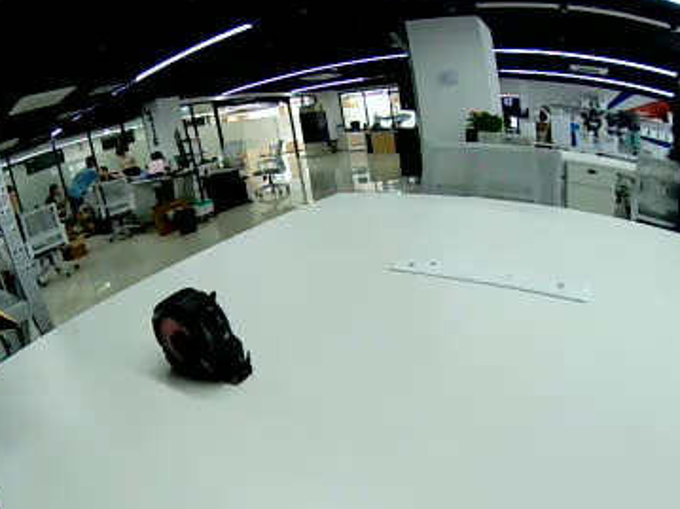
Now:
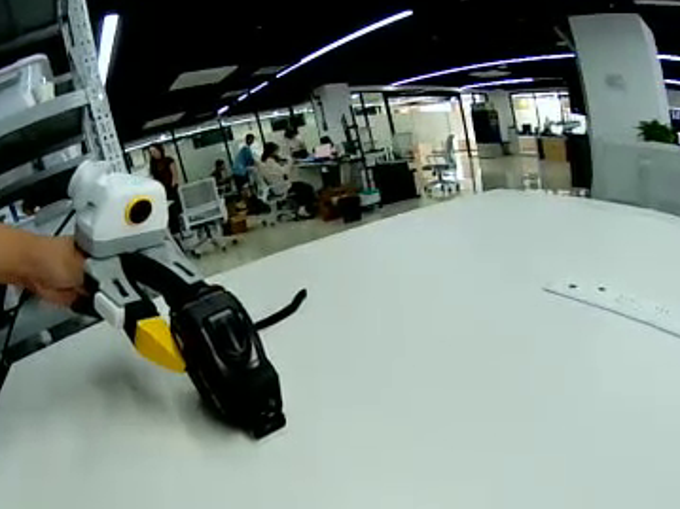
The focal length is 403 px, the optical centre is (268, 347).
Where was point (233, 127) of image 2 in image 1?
[65, 149]
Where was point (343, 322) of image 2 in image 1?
[255, 308]
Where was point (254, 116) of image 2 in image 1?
[86, 136]
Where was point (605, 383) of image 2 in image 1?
[442, 315]
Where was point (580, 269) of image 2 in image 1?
[418, 250]
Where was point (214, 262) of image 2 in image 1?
[61, 289]
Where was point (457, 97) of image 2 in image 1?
[286, 101]
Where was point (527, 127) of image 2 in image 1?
[355, 124]
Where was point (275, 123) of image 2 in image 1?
[106, 142]
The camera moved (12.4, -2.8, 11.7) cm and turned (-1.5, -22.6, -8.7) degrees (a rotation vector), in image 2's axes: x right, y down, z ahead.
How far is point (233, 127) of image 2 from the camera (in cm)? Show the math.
Match in image 1: (65, 149)
Lens distortion: too large to triangulate
Depth by eye ≈ 521.4 cm
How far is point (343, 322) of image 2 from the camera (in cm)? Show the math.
Match in image 1: (255, 308)
Lens distortion: small
Corrected for the turn = (255, 308) rotated by (1.5, 22.6, 8.7) degrees = (428, 305)
Parallax in x = 428 - 343 = 85 px
Pixels from centre = 428 - 268 = 160 px
Depth = (focal length × move right - pixels from centre × move ahead) / parallax = (403 × 12.4 - 160 × 11.7) / 85 = (4997.2 - 1872) / 85 = 3125.2 / 85 = 36.8 cm
